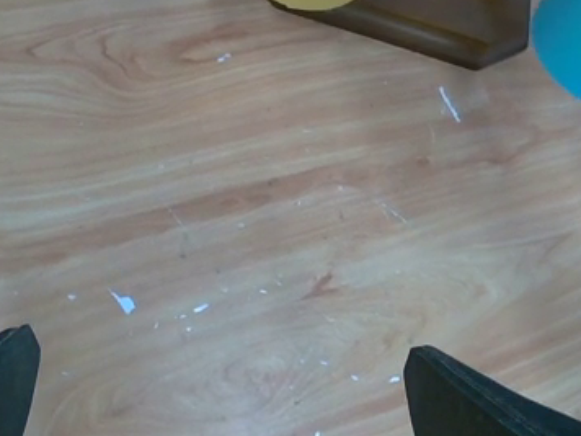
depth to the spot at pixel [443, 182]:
427mm
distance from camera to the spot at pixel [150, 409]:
324mm
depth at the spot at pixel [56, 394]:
309mm
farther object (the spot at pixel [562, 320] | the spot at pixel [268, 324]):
the spot at pixel [562, 320]
